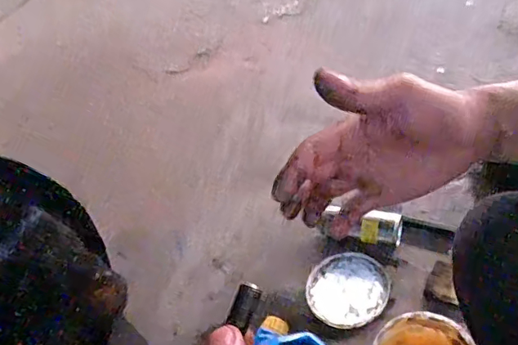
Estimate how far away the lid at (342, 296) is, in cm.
92.5
